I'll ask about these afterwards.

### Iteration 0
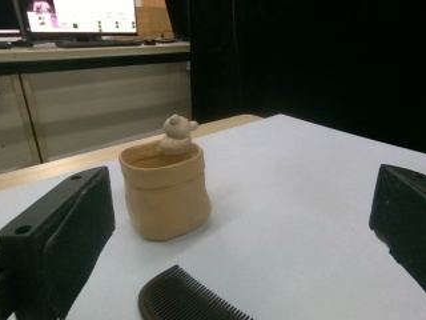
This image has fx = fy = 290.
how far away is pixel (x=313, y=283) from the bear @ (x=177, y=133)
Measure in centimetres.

17.6


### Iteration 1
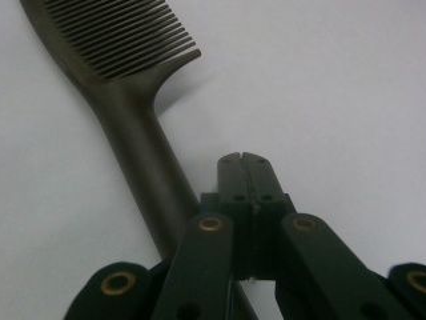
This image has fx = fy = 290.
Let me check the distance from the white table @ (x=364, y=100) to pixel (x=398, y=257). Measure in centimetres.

8.1

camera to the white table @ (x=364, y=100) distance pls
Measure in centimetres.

15.6

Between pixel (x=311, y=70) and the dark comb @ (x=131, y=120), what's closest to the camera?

dark comb @ (x=131, y=120)


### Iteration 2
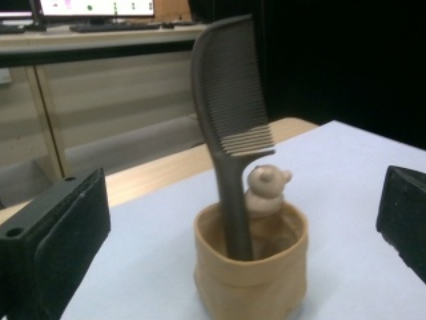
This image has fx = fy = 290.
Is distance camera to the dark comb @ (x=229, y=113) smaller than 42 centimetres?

yes

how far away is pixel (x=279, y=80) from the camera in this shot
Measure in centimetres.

136.7

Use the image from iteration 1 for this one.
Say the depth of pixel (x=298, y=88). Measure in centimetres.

14.6

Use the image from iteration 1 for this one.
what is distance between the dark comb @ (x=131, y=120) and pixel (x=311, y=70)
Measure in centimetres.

10.7

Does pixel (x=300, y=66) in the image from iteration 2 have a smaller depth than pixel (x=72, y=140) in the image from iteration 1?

no

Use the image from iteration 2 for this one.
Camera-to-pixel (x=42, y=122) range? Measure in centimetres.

121.2

